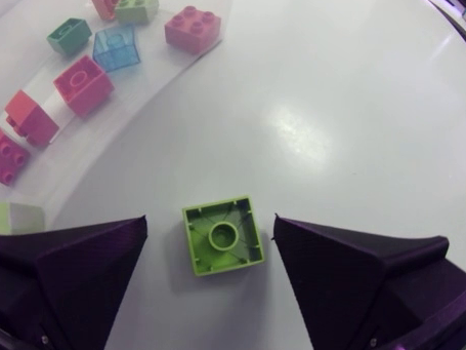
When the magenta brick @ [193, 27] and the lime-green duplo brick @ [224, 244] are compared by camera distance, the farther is the magenta brick.
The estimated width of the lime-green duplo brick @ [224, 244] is 34 mm.
